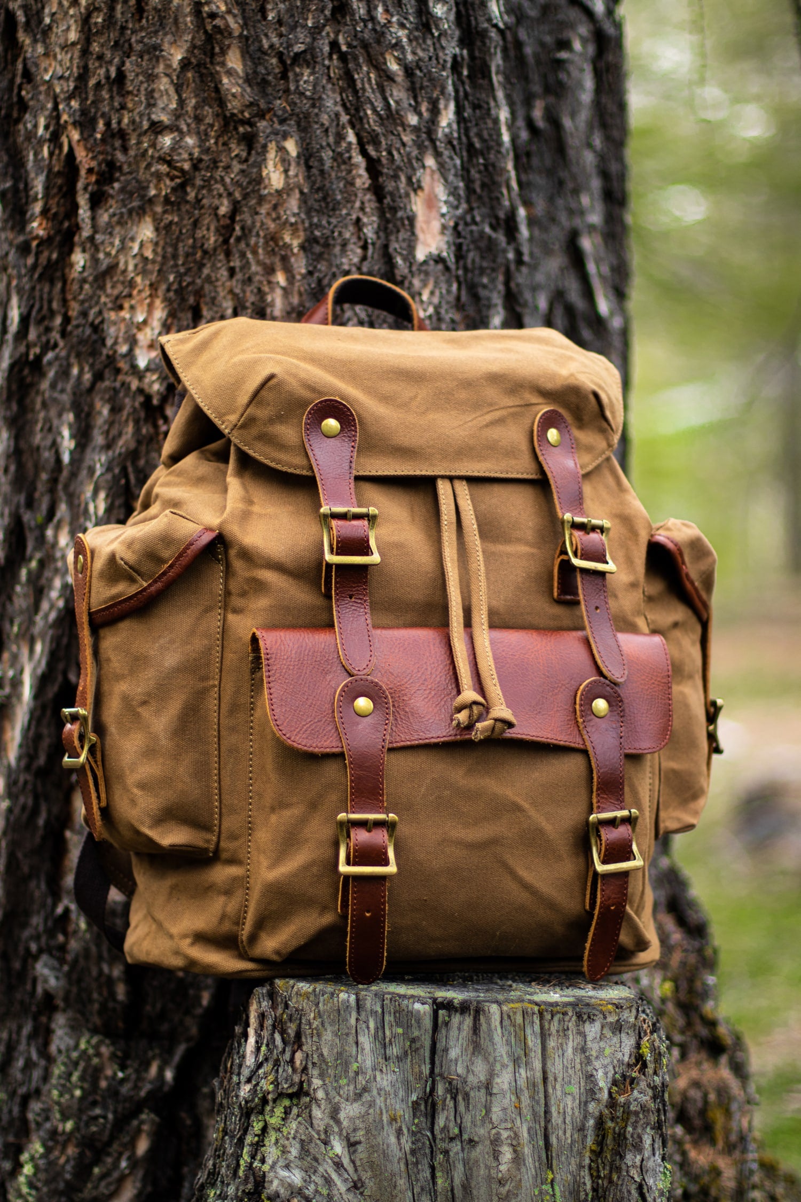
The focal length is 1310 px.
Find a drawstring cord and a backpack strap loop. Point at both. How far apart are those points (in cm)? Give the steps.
Drawstring cord: pixel (478, 618), depth ≈ 87.9 cm
Backpack strap loop: pixel (364, 826), depth ≈ 82.2 cm
Difference across the image ≈ 15.0 cm
Depth difference = 87.9 - 82.2 = 5.7 cm
Distance = √(difference across the image² + depth difference²) = √(15.0² + 5.7²) = 16.0 cm
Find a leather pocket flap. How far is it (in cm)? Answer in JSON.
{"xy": [433, 685], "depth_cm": 84.9}
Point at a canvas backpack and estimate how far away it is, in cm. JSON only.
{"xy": [386, 661], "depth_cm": 84.7}
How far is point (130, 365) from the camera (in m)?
1.06
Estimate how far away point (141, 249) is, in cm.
104.8
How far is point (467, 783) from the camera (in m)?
0.85
